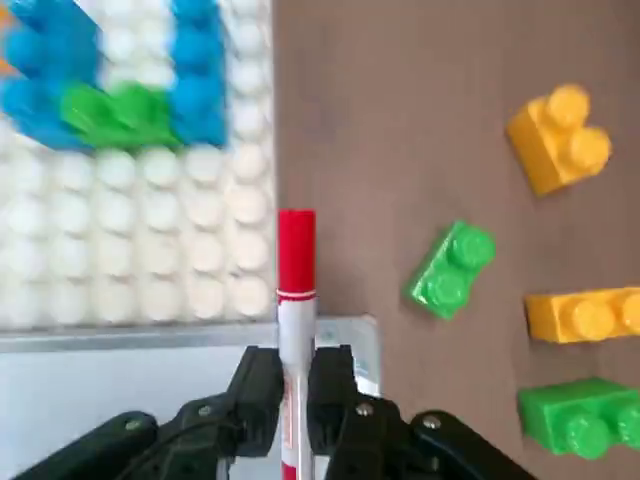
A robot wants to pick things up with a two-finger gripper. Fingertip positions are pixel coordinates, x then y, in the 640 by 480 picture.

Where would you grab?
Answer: [[514, 103], [590, 184]]

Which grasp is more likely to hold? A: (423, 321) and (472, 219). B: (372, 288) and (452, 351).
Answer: A

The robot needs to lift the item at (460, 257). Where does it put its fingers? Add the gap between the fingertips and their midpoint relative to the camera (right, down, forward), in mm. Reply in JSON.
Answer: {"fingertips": [[416, 249], [478, 289]], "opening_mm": 52, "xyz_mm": [87, 18, 272]}

